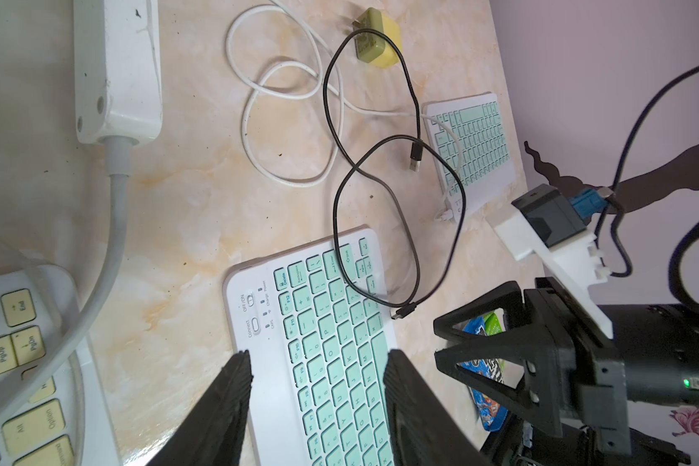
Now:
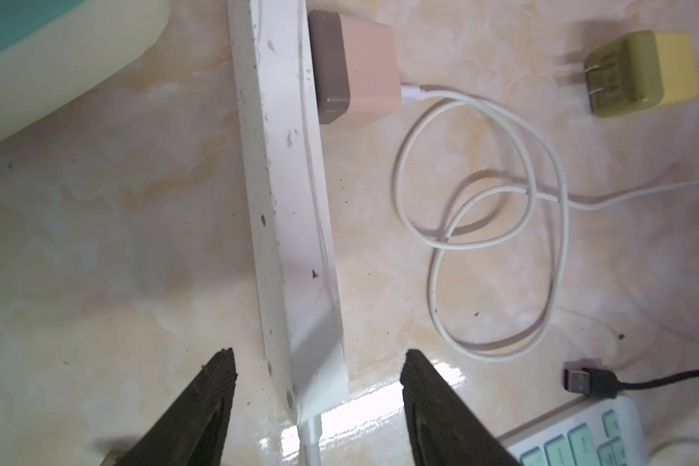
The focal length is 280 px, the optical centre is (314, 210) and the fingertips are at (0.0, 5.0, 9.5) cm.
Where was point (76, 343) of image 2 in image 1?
out of view
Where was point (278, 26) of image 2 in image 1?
out of view
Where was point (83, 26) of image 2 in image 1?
out of view
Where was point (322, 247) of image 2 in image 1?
out of view
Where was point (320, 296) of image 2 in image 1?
[141, 33]
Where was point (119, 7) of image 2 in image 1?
out of view
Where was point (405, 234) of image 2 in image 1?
[229, 75]
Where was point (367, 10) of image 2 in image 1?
out of view
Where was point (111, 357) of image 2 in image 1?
out of view
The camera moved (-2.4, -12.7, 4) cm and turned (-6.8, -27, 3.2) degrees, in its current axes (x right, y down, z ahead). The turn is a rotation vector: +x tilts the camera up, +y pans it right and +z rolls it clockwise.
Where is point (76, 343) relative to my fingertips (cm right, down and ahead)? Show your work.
In image 1: out of view, so can't triangulate
Depth by eye ≈ 13.2 cm
Right of the camera ≈ -11.3 cm
Down from the camera ≈ 5.9 cm
Offset = (right, down, depth) − fingertips = (-11.3, 5.9, 13.2) − (0.0, 5.0, 9.5) = (-11.3, 0.9, 3.7) cm
Would the fingertips close on that exact spot? no
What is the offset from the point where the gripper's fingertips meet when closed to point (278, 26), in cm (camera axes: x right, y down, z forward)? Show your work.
In image 1: out of view, so can't triangulate
Depth by eye ≈ 11.2 cm
Right of the camera ≈ -1.4 cm
Down from the camera ≈ -6.9 cm
Offset = (right, down, depth) − fingertips = (-1.4, -6.9, 11.2) − (0.0, 5.0, 9.5) = (-1.4, -11.9, 1.7) cm
Would the fingertips close on that exact spot? no
